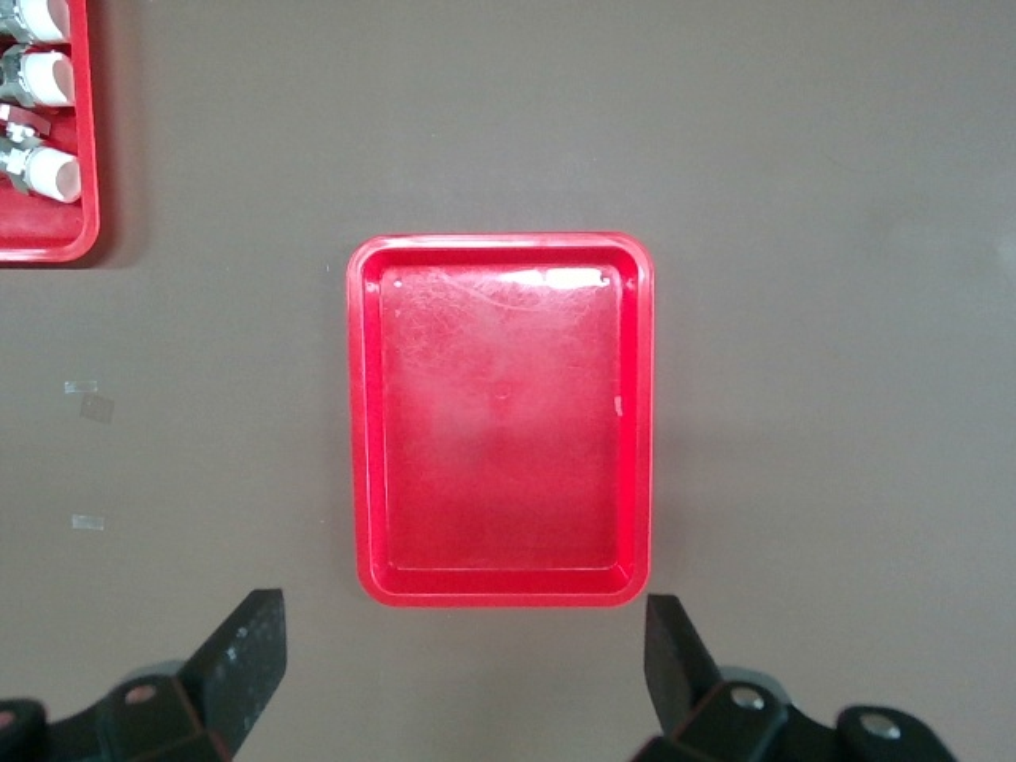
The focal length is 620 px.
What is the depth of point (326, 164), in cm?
55.3
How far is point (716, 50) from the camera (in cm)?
53.6
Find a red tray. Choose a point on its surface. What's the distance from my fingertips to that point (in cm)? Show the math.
Where the fingertips would meet: at (471, 607), depth ≈ 16.4 cm
Red tray: at (502, 348), depth ≈ 56.4 cm
Forward = object depth − fingertip depth = 56.4 − 16.4 = 40.0 cm
Right of the fingertips ≈ 0.2 cm
Down from the fingertips ≈ -9.2 cm
Distance = √(forward² + right² + down²) = √(40.0² + 0.2² + (-9.2)²) = 41.0 cm
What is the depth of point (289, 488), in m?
0.582
